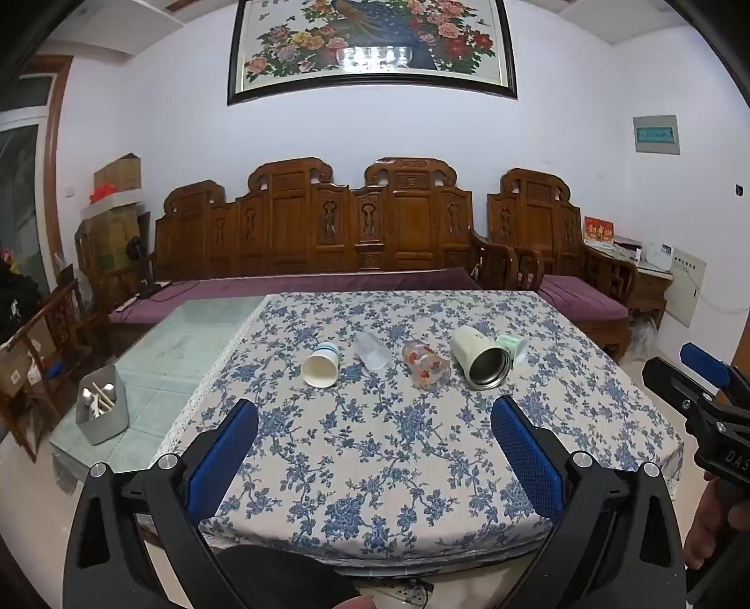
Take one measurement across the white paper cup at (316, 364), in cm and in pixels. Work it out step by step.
True size ~ 7.0 cm
Opposite edges: (302, 364), (339, 364)
Apparent size = 339 - 302 = 37 px
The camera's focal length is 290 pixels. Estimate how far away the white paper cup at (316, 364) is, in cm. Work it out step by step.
Depth = focal length * true size / apparent size = 290 * 7.0 / 37 = 54.9 cm
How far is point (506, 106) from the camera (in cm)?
128.4
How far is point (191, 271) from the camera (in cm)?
162.9
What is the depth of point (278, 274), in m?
1.626
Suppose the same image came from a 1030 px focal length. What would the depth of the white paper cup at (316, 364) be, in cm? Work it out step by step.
Depth = focal length * true size / apparent size = 1030 * 7.0 / 37 = 194.9 cm
